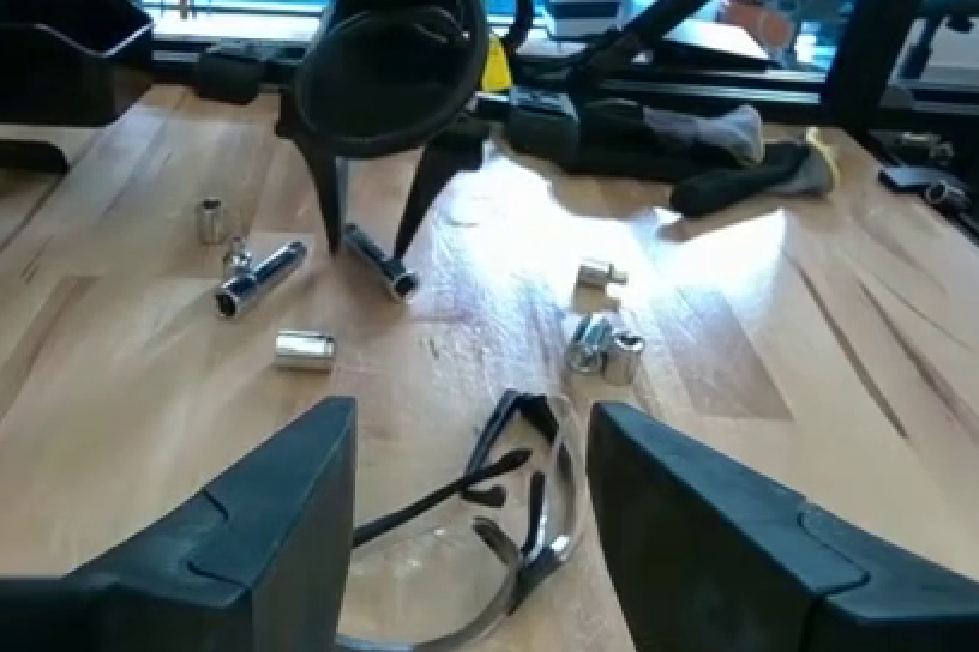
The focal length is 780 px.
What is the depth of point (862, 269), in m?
0.45
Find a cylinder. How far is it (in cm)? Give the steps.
Pixel: (303, 348)
Edges: (274, 351), (334, 351)
Apparent span = 334 − 274 = 60 px
True span ≈ 2.7 cm
Depth = focal length × true span / apparent span = 780 × 2.7 / 60 = 35.1 cm
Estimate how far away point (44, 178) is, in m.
0.49
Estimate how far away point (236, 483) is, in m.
0.08
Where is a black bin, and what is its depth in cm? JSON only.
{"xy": [29, 53], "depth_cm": 39.2}
